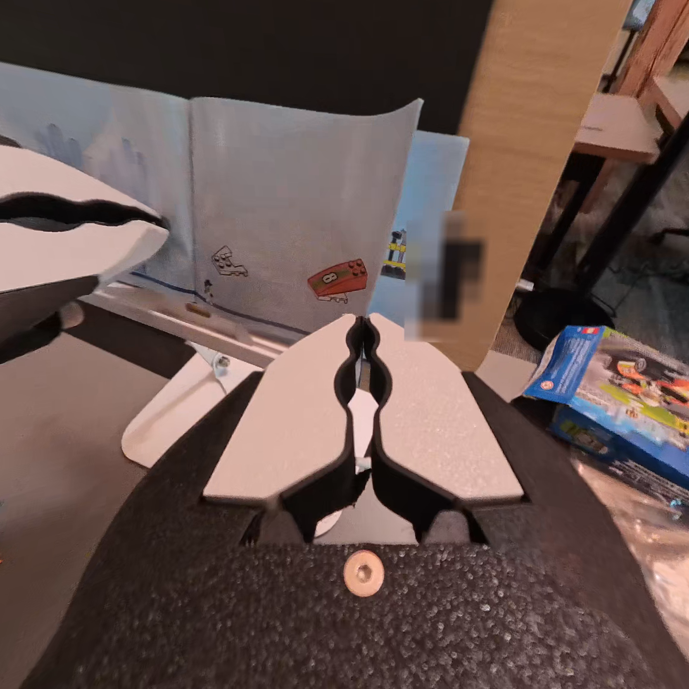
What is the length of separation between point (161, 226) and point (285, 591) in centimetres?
19.6

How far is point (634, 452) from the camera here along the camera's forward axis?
10.86 inches

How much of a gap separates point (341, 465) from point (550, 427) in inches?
13.20

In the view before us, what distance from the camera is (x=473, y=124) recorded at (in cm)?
12.5

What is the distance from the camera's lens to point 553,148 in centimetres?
11.9

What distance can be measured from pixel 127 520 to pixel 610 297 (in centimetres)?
198.5

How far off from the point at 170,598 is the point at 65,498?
34.6cm

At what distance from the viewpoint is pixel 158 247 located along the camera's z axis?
7.28 inches

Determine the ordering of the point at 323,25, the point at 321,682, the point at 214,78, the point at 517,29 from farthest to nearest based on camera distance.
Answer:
the point at 214,78
the point at 323,25
the point at 517,29
the point at 321,682

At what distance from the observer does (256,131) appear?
0.507ft

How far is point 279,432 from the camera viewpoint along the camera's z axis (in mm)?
78

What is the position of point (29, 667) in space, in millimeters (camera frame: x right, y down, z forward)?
(-204, 211, 234)

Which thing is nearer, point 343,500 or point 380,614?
point 380,614

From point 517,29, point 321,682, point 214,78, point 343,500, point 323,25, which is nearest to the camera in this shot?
point 321,682

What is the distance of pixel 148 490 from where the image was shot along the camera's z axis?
6.8 centimetres

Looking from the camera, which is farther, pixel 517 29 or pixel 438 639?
pixel 517 29

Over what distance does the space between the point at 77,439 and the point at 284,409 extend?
359 millimetres

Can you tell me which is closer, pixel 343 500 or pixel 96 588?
pixel 96 588

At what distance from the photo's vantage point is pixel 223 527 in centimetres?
6.1

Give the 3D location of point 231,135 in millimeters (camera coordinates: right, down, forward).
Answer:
(-52, -99, 159)

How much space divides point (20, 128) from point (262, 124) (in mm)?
162

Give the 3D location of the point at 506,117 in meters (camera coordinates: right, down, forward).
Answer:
(0.062, -0.085, 0.121)

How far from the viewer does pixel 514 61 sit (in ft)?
0.374
